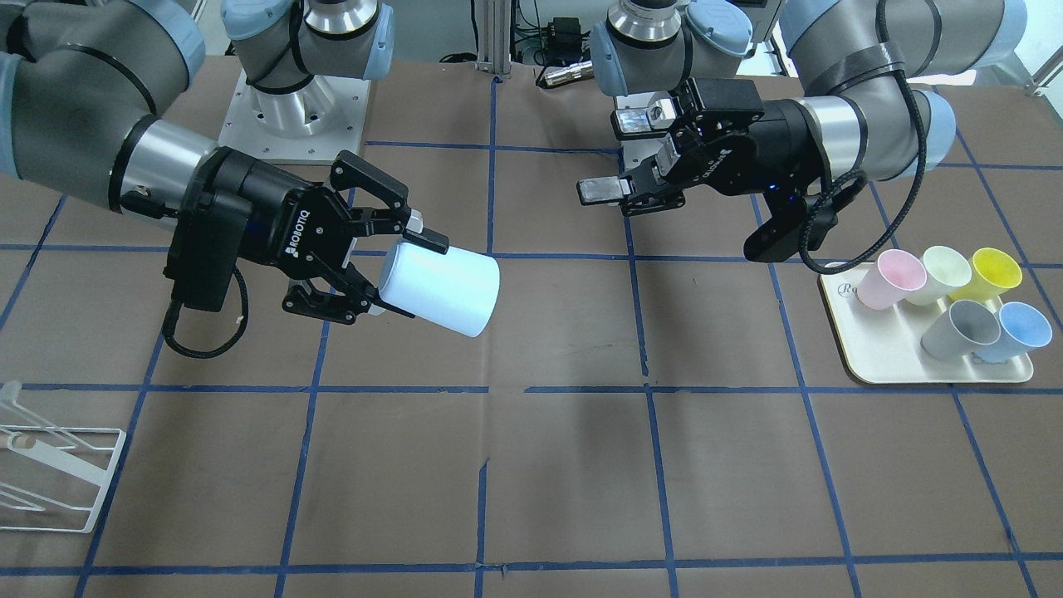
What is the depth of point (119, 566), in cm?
71.5
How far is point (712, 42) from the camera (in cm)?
92.0
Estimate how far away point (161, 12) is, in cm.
46.3
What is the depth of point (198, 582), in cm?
71.3
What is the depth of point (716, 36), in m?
0.91
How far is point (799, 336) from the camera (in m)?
0.92
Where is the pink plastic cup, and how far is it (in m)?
(895, 272), 0.930 m
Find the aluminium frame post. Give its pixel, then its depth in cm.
(494, 17), 109.4 cm
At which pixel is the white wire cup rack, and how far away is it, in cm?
(88, 455), 77.3 cm
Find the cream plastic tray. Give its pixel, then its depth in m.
(873, 345), 0.912 m
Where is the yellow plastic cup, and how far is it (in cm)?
(993, 272), 93.5 cm
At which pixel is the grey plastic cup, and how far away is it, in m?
(964, 324), 0.887 m
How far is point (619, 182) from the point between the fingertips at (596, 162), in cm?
5.8
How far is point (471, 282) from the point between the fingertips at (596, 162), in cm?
14.0
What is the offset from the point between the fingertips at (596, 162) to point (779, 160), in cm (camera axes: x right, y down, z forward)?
14.3, -0.3, 0.6
